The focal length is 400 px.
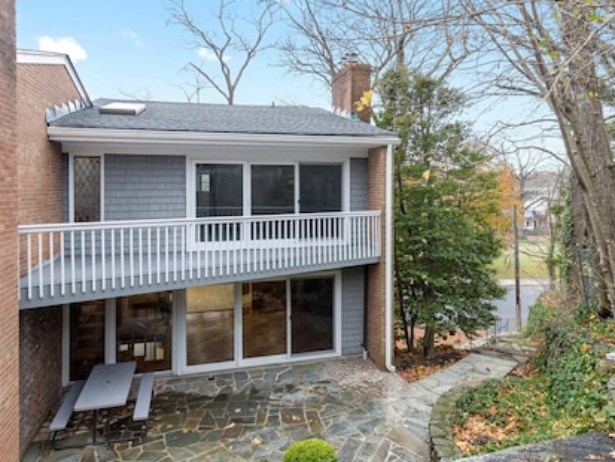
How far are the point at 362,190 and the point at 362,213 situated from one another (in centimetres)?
108

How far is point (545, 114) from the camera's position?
22.1ft

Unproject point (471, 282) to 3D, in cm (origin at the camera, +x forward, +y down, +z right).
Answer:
(971, 124, 402)

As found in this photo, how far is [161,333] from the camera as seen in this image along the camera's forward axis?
8780 millimetres

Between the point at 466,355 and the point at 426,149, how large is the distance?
5114 millimetres

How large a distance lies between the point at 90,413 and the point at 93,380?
78 cm

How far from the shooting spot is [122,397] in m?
6.36

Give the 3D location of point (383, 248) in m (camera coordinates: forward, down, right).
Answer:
(8.79, 0.36, 1.69)

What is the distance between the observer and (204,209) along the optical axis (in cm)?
881

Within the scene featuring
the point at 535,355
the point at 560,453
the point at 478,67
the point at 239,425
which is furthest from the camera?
the point at 535,355

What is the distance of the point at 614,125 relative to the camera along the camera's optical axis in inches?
312

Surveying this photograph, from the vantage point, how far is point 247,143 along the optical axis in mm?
7990

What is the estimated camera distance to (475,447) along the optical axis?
530cm

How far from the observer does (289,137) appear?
795 cm

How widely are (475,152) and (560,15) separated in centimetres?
453

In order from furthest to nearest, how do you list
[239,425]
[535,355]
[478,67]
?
[535,355] > [239,425] > [478,67]

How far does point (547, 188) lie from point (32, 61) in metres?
16.6

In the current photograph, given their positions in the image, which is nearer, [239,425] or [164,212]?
[239,425]

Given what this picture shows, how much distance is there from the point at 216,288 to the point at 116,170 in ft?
10.4

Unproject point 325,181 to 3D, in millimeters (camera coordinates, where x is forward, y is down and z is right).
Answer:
(9357, -1188, 437)

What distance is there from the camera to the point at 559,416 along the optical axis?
5.12m

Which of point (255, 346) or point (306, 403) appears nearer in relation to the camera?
point (306, 403)

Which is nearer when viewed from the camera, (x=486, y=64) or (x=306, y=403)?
(x=486, y=64)
